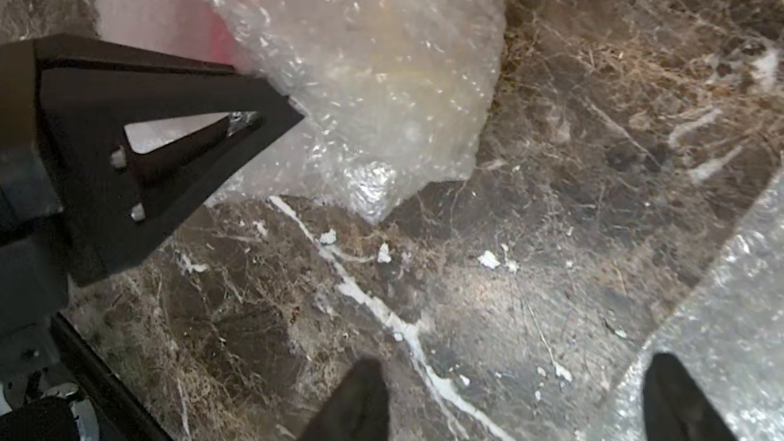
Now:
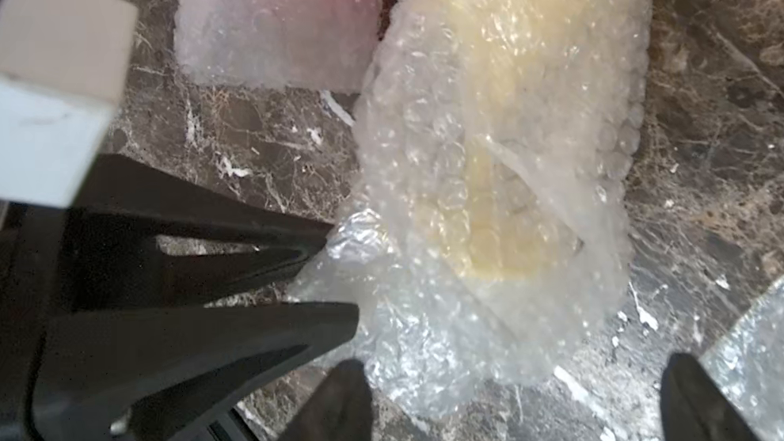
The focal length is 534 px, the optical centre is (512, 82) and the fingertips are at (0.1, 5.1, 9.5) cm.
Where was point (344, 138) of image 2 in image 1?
[286, 228]
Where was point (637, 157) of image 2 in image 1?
[538, 224]
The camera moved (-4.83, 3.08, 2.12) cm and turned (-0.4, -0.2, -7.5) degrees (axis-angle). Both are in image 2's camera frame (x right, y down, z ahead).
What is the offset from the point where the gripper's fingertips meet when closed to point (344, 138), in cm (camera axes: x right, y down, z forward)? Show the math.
In image 1: (286, 228)
Lens distortion: small
Without the rotation = (286, 228) rotated by (0.4, 0.2, 7.5) degrees = (272, 193)
Parallax in x = 272 - 344 = -72 px
Pixels from centre = 272 - 512 = -240 px
Depth = (focal length * move right - pixels from centre * move ahead) / parallax = (534 * (-4.83) - (-240) * 2.12) / (-72) = (-2579.22 - (-508.8)) / (-72) = -2070.42 / (-72) = 28.8 cm
Right of the camera = (x - centre x) * depth / focal length = (344 - 512) * 28.8 / 534 = -9.1 cm
Down from the camera = (y - centre y) * depth / focal length = (138 - 82) * 28.8 / 534 = 3.0 cm
From the fingertips = (right, down, depth) - fingertips = (-9.1, 3.0, 28.8) - (0.1, 5.1, 9.5) = (-9.2, -2.1, 19.3) cm
Between the fingers? no
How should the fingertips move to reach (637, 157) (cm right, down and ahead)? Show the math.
In image 1: (538, 224)
Lens distortion: small
Without the rotation = (538, 224) rotated by (0.4, 0.2, 7.5) degrees = (521, 222)
Parallax in x = 521 - 637 = -116 px
Pixels from centre = 521 - 512 = 9 px
Depth = (focal length * move right - pixels from centre * move ahead) / parallax = (534 * (-4.83) - 9 * 2.12) / (-116) = (-2579.22 - 19.08) / (-116) = -2598.3 / (-116) = 22.4 cm
Right of the camera: about 5.3 cm
Down from the camera: about 2.9 cm
From the fingertips = (right, down, depth) - fingertips = (5.3, 2.9, 22.4) - (0.1, 5.1, 9.5) = (5.2, -2.2, 12.9) cm
Between the fingers? no
